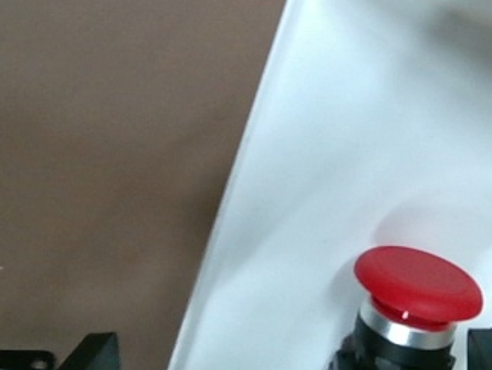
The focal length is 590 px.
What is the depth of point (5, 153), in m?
0.32
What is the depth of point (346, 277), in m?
0.19
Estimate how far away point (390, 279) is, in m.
0.17
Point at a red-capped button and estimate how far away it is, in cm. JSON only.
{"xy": [414, 285], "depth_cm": 16.4}
